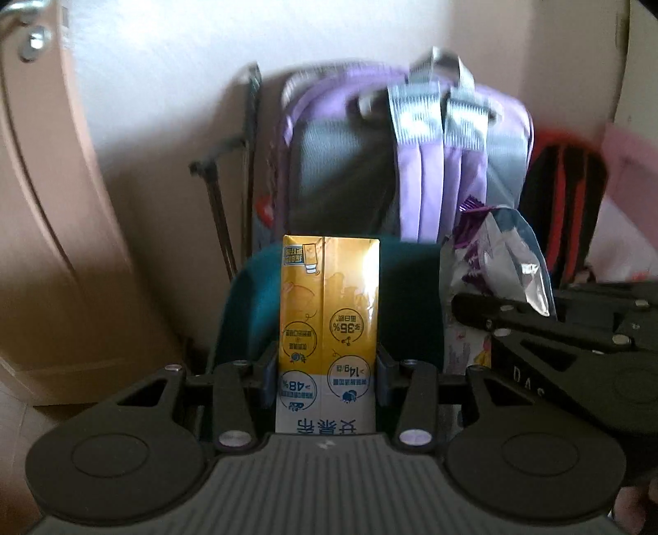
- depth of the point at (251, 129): 40.8 centimeters
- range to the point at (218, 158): 42.3 centimeters
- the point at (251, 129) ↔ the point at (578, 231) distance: 61.1 centimeters
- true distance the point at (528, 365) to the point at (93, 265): 61.8 centimeters
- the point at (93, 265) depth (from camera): 45.0 centimeters
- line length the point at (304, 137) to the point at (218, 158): 22.9 centimeters
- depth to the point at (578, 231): 43.6 centimeters
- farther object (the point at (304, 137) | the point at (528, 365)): The point at (304, 137)
